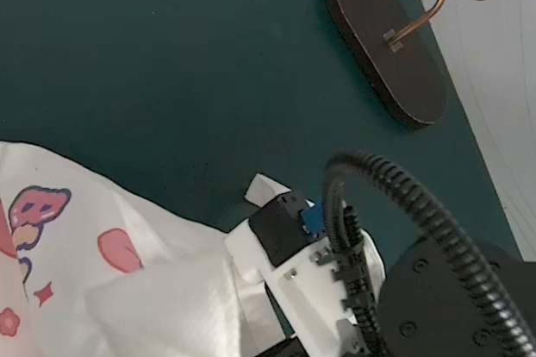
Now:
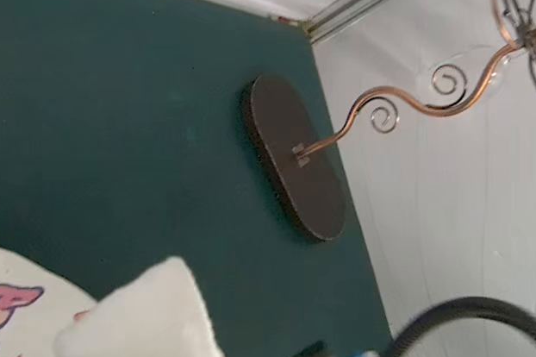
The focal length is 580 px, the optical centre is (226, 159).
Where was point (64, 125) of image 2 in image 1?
[154, 34]
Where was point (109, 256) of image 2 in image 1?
[211, 153]
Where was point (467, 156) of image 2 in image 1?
out of view
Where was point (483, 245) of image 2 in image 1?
out of view
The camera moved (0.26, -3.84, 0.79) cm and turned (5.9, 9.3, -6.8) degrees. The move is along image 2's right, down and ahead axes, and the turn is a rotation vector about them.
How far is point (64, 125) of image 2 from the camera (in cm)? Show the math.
In image 1: (154, 34)
Lens distortion: small, but non-square pixels can throw off triangulation
Depth by eye ≈ 53.7 cm
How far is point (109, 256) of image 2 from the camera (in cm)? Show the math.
In image 1: (211, 153)
Lens distortion: small, but non-square pixels can throw off triangulation
Depth by eye ≈ 52.6 cm
